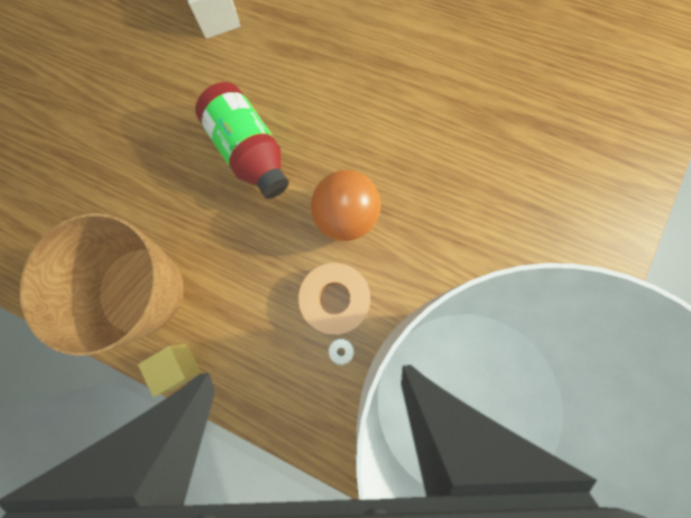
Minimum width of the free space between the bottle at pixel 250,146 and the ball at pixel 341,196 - 1.2 in
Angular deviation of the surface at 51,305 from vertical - 10 deg
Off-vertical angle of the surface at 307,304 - 90 deg
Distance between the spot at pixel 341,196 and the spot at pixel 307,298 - 4.0 in
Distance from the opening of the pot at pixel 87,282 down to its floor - 2.8 in
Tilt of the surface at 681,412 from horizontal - 86 deg
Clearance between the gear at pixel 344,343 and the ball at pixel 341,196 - 3.7 in
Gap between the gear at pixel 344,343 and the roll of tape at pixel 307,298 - 0.2 in
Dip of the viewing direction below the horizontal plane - 78 deg
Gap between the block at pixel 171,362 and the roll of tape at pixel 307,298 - 4.8 in
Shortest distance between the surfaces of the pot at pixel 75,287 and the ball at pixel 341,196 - 5.6 in
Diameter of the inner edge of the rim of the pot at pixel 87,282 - 4.6 in
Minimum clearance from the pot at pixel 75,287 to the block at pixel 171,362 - 0.8 in
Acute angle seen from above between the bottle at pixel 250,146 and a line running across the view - 56 deg
